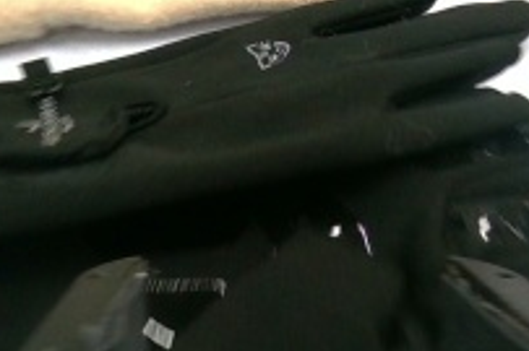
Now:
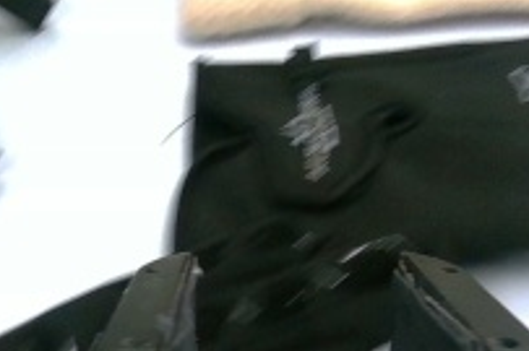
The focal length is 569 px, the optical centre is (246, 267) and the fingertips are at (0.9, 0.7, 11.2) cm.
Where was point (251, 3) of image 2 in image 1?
out of view
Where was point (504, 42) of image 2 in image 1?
[240, 26]
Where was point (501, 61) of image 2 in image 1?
[238, 40]
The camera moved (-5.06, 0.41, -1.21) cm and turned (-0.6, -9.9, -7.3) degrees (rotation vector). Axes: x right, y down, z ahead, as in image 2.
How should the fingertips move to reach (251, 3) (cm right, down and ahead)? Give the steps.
Same point in image 1: out of view, so can't triangulate
Depth ≈ 22.7 cm
Right of the camera = (x − centre x) × depth / focal length = (251 − 246) × 22.7 / 569 = 0.2 cm
Down from the camera = (y − centre y) × depth / focal length = (3 − 267) × 22.7 / 569 = -10.5 cm
Offset = (right, down, depth) − fingertips = (0.2, -10.5, 22.7) − (0.9, 0.7, 11.2) = (-0.7, -11.2, 11.5) cm
Between the fingers? no
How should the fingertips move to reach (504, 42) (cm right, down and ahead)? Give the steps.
Same point in image 1: (240, 26)
Lens distortion: small
Without the rotation = (240, 26) rotated by (0.6, 9.9, 7.3) degrees = (371, 22)
Disparity in x = 371 − 504 = -133 px
Pixels from centre = 371 − 246 = 125 px
Depth = (focal length × move right − pixels from centre × move ahead) / disparity = (569 × (-5.06) − 125 × (-1.21)) / (-133) = (-2879.14 − (-151.25)) / (-133) = -2727.89 / (-133) = 20.5 cm
Right of the camera = (x − centre x) × depth / focal length = (504 − 246) × 20.5 / 569 = 9.3 cm
Down from the camera = (y − centre y) × depth / focal length = (42 − 267) × 20.5 / 569 = -8.1 cm
Offset = (right, down, depth) − fingertips = (9.3, -8.1, 20.5) − (0.9, 0.7, 11.2) = (8.4, -8.8, 9.3) cm
Between the fingers? no
